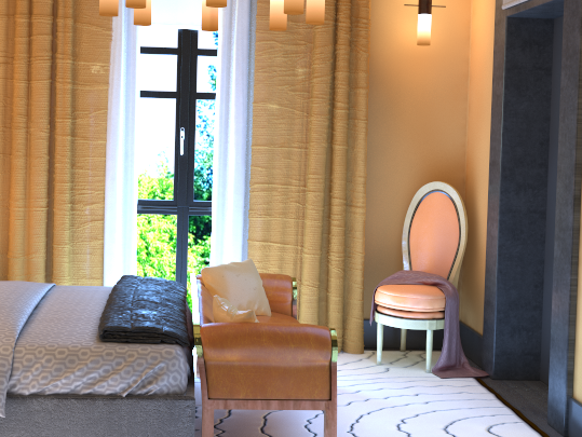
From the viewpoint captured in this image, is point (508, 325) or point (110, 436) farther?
point (508, 325)

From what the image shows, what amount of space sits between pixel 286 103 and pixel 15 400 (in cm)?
297

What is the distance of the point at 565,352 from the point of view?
4760mm

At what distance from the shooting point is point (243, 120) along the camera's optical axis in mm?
6170

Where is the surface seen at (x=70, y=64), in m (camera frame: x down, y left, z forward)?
(-0.98, 1.40, 5.97)

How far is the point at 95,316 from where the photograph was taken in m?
4.42

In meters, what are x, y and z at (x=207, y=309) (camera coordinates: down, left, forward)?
(0.43, 0.40, 4.61)

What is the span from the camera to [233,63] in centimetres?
616

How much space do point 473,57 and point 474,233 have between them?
3.84ft

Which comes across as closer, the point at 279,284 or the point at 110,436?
the point at 110,436

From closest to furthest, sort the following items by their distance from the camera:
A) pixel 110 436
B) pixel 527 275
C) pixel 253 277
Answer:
pixel 110 436, pixel 253 277, pixel 527 275

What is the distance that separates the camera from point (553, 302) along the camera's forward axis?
16.1 feet

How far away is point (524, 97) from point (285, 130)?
1.52 metres

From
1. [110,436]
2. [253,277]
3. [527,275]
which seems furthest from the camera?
[527,275]

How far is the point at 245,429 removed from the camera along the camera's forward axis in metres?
4.64

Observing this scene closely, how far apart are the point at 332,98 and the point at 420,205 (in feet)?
3.03

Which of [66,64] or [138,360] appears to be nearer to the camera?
[138,360]

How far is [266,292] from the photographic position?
5533mm

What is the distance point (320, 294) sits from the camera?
6.35 meters

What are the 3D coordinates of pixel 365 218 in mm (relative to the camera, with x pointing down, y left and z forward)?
(-3, -484, 6286)

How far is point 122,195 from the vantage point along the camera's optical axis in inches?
244

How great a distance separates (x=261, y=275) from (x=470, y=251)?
5.27 feet

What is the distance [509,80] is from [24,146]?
3.01m
